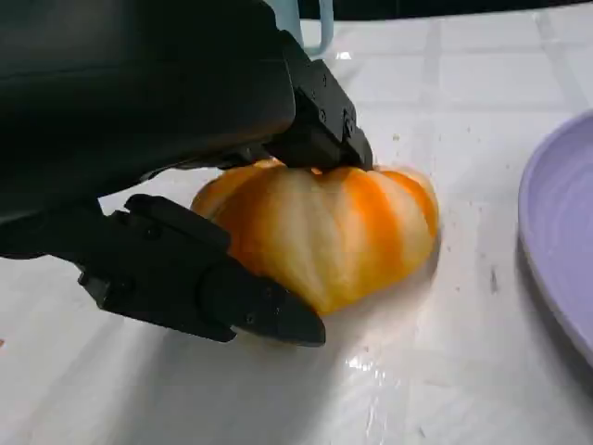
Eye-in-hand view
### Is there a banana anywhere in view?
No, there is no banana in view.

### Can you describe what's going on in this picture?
A black robotic gripper is closing on an orange-and-cream striped, rounded object on a white surface, with part of a purple dish to the right and a bit of a light blue item at the top.

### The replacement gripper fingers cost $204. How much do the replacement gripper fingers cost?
The replacement gripper fingers cost $204.

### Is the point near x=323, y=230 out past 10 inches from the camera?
No.

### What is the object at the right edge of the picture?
A purple plate or bowl

